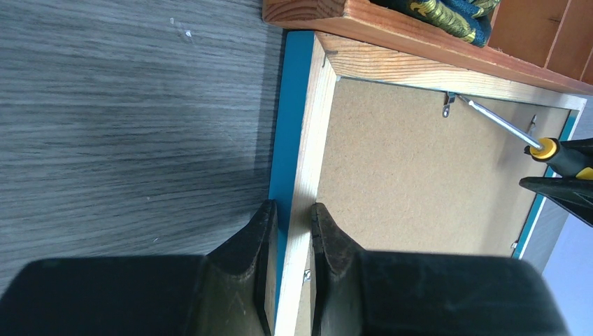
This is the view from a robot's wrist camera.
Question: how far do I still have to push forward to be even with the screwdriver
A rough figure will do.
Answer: That'd be 85 millimeters.

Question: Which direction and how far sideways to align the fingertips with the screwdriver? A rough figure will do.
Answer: It's 234 millimeters to the right.

